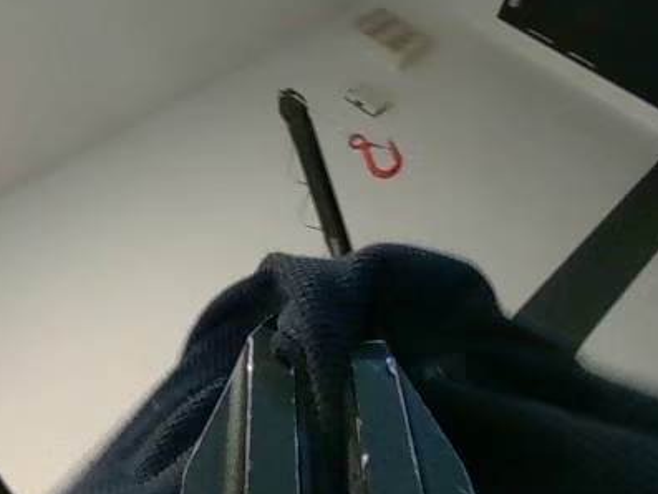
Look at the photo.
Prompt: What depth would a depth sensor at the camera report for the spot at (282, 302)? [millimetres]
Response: 113 millimeters or so.

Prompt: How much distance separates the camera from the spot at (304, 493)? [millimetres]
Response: I'd say 72 millimeters.

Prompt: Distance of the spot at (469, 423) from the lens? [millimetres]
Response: Roughly 103 millimeters from the viewpoint.

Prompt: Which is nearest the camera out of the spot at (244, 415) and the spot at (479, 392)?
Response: the spot at (244, 415)

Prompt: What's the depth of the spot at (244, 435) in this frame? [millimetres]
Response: 77 millimeters or so.

